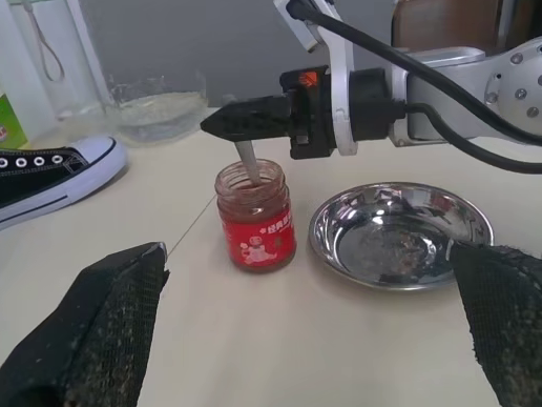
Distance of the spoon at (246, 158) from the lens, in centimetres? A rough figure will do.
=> 30
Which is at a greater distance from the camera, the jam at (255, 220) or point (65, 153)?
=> point (65, 153)
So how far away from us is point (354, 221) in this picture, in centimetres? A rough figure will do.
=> 35
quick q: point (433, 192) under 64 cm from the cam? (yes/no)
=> yes
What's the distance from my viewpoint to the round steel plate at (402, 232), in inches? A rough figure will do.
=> 13
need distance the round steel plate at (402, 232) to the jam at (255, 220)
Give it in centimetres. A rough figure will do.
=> 13
